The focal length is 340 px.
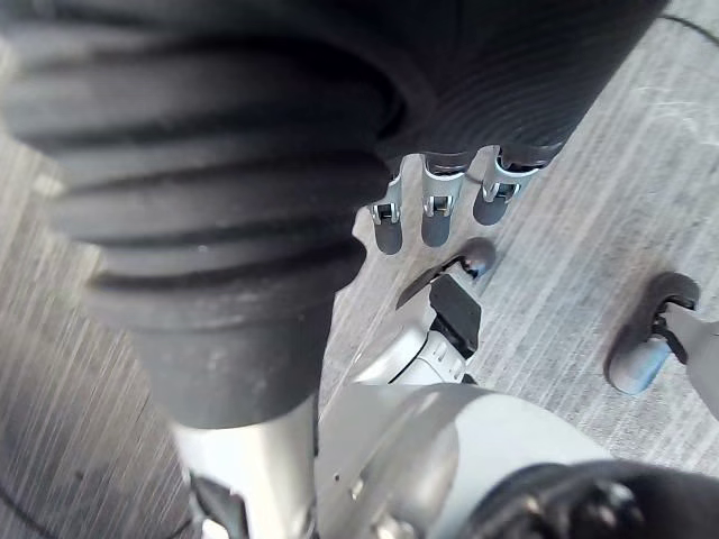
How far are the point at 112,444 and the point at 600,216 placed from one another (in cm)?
103.7

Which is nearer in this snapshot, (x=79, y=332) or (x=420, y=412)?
(x=420, y=412)

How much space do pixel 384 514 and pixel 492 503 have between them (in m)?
0.034

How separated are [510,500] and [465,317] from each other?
300mm

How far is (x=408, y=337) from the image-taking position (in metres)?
0.295

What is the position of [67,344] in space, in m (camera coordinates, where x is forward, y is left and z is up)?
(0.713, 0.591, -0.125)

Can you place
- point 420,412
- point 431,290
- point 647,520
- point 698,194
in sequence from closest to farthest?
point 647,520 < point 420,412 < point 431,290 < point 698,194

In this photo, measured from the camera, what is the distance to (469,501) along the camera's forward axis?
0.082 metres

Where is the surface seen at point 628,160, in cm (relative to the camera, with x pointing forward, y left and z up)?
(54.0, -44.2, 19.8)

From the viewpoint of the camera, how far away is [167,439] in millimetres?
714

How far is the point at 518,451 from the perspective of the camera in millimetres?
86

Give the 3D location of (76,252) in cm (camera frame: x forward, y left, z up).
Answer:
(68.3, 54.8, 6.5)

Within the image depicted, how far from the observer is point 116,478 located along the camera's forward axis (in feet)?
2.440

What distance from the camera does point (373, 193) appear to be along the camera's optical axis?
0.064 meters

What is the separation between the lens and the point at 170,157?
0.153ft

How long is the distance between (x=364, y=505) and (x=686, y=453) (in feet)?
2.611

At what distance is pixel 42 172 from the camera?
67.0 centimetres

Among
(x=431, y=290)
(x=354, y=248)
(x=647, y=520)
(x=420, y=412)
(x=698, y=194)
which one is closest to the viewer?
(x=647, y=520)

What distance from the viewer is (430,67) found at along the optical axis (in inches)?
2.51

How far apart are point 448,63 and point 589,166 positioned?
24.46 inches

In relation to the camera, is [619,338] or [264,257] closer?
[264,257]

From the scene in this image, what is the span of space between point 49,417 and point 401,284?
81.5 cm

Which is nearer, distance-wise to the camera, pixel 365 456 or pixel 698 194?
pixel 365 456
